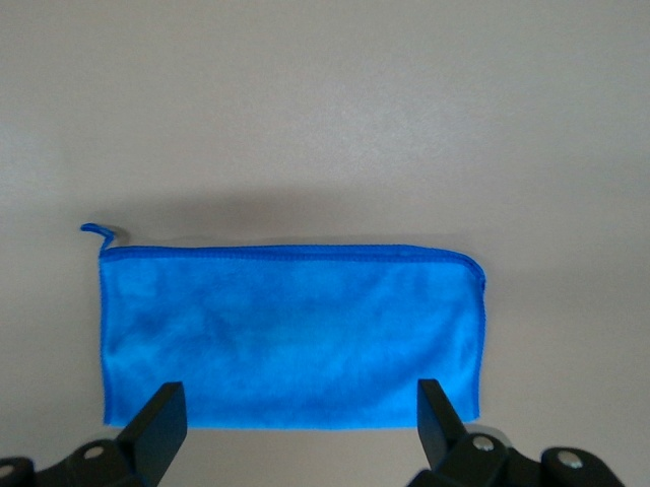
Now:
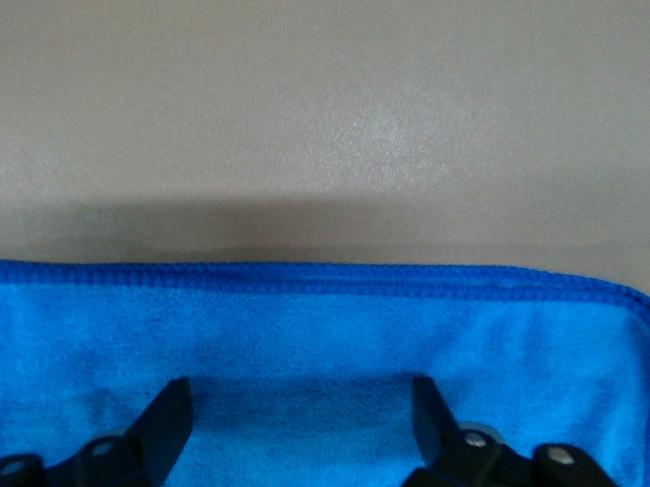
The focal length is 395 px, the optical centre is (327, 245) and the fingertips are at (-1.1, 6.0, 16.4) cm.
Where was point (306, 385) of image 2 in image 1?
[306, 305]
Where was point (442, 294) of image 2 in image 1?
[371, 259]
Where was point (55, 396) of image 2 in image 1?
[187, 310]
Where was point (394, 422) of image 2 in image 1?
[350, 324]
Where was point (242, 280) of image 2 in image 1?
[274, 254]
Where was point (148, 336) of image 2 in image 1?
[229, 282]
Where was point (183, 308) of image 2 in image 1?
[245, 268]
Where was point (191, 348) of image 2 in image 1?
[249, 287]
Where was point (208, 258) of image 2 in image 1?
[257, 243]
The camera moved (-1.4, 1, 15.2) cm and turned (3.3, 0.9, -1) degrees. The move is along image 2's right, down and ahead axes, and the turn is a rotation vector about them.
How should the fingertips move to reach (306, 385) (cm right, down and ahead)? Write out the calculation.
Match in image 1: (306, 305)
Lens distortion: small
With the camera's turn undone = (306, 305) rotated by (-3.3, -0.9, 1) degrees = (298, 328)
Parallax in y = 328 − 385 = -57 px
Pixels from centre = 328 − 245 = 83 px
Depth = (focal length × move down − pixels from centre × move ahead) / parallax = (395 × 1 − 83 × 15.2) / (-57) = (395 − 1261.6) / (-57) = -866.6 / (-57) = 15.2 cm
Right of the camera = (x − centre x) × depth / focal length = (306 − 327) × 15.2 / 395 = -0.8 cm
Down from the camera = (y − centre y) × depth / focal length = (385 − 245) × 15.2 / 395 = 5.4 cm
From the fingertips = (right, down, depth) − fingertips = (-0.8, 5.4, 15.2) − (-1.1, 6.0, 16.4) = (0.3, -0.6, -1.2) cm
Is that point where the fingertips would close? yes
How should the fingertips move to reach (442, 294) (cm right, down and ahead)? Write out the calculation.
Match in image 1: (371, 259)
Lens distortion: small
With the camera's turn undone = (371, 259) rotated by (-3.3, -0.9, 1) degrees = (364, 283)
Parallax in x = 364 − 442 = -78 px
Pixels from centre = 364 − 327 = 37 px
Depth = (focal length × move right − pixels from centre × move ahead) / parallax = (395 × (-1.4) − 37 × 15.2) / (-78) = (-553 − 562.4) / (-78) = -1115.4 / (-78) = 14.3 cm
Right of the camera = (x − centre x) × depth / focal length = (442 − 327) × 14.3 / 395 = 4.2 cm
Down from the camera = (y − centre y) × depth / focal length = (294 − 245) × 14.3 / 395 = 1.8 cm
From the fingertips = (right, down, depth) − fingertips = (4.2, 1.8, 14.3) − (-1.1, 6.0, 16.4) = (5.3, -4.2, -2.1) cm
Is that point where the fingertips would close? no
